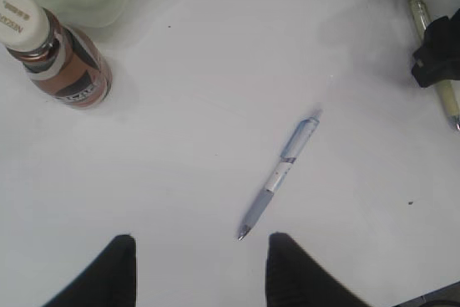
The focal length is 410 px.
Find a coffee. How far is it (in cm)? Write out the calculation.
Location: (66, 62)
Edges: (26, 72), (71, 27)
Apparent size = sqrt((71 - 26)^2 + (72 - 27)^2) = 64 px
Real size: about 4.6 cm
Depth = focal length * real size / apparent size = 410 * 4.6 / 64 = 29.5 cm
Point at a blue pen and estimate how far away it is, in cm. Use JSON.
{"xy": [280, 175], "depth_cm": 39.6}
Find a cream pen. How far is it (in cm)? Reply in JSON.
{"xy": [420, 15], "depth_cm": 41.4}
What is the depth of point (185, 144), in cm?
40.6
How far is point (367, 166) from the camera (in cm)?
40.7
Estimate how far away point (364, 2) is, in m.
0.414
